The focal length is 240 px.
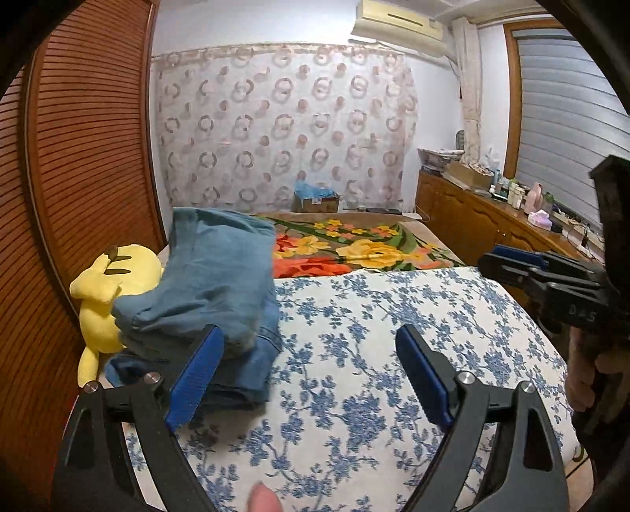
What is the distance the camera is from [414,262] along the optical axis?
1004 millimetres

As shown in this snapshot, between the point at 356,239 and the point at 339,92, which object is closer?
the point at 356,239

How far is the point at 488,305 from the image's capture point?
0.37m

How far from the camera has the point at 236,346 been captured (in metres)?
0.16

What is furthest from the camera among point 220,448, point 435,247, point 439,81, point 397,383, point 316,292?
point 439,81

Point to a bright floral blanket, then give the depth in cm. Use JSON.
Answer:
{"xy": [354, 244], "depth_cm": 112.8}

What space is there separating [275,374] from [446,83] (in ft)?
8.41

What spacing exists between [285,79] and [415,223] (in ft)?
4.80

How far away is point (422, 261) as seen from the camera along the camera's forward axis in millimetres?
1015

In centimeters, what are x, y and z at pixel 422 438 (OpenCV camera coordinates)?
(12.1, 18.4, 18.8)

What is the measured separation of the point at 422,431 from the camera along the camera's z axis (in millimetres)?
195

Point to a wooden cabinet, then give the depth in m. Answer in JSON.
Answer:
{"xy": [484, 225], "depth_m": 1.290}

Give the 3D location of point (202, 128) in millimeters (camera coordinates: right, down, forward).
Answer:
(-850, -1094, 1589)

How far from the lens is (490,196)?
133.9 centimetres

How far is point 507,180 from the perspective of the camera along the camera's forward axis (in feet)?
4.24

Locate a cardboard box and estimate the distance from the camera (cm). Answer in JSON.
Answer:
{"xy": [316, 201], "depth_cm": 181.6}

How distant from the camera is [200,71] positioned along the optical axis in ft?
4.34

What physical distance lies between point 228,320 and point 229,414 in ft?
0.44

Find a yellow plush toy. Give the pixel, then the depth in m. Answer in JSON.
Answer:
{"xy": [106, 284], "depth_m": 0.417}

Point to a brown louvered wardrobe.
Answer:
[78, 177]

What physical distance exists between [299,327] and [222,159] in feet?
6.03
